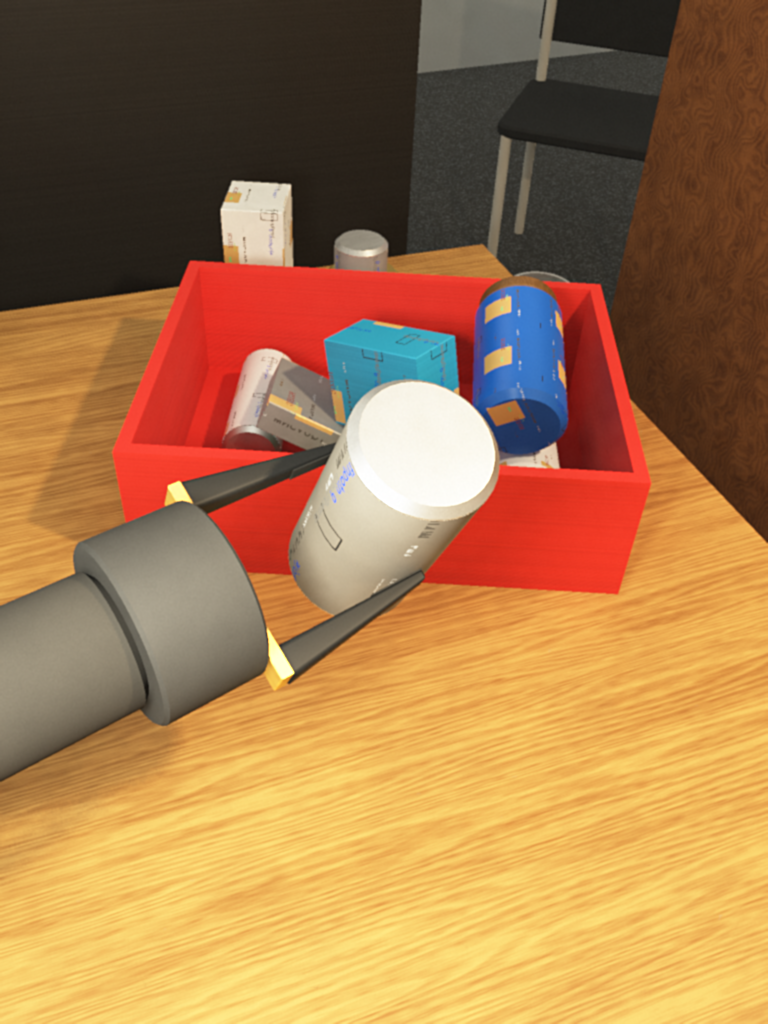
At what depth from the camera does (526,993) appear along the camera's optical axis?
55.0cm

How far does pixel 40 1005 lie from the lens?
535 mm

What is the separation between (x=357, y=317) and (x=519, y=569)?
33.0cm

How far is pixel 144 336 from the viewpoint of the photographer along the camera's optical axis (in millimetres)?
1050

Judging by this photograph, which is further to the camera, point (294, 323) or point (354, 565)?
point (294, 323)

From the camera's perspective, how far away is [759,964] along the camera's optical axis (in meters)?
0.57

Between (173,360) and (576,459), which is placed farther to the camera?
(576,459)

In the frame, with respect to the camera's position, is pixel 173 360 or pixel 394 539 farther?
pixel 173 360

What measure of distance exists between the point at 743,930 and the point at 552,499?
1.026 ft

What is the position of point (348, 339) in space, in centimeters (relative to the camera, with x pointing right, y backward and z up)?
(-2.9, -78.8, 14.2)

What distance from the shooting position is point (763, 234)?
1093 millimetres

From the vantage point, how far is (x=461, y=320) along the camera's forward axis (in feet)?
3.12

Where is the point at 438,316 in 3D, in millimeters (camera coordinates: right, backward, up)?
(54, -950, 194)

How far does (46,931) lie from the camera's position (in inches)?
22.25

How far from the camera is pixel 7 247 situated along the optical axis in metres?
1.31

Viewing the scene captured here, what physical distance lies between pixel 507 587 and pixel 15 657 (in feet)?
1.67

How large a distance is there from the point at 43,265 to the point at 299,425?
0.71m
